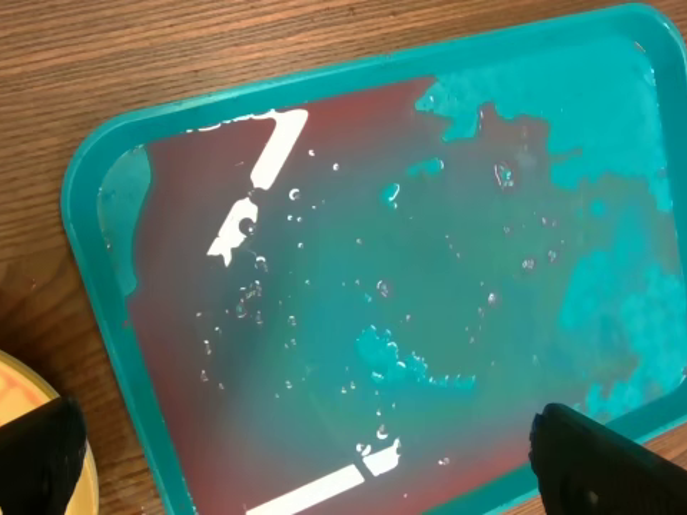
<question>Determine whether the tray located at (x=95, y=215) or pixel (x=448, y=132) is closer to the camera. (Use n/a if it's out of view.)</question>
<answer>the tray located at (x=95, y=215)</answer>
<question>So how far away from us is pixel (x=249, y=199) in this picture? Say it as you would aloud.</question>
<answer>twenty-six centimetres</answer>
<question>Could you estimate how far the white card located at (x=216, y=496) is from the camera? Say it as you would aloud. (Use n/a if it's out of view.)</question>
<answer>n/a</answer>
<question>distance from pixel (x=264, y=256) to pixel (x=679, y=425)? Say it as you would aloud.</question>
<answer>thirty-six centimetres</answer>
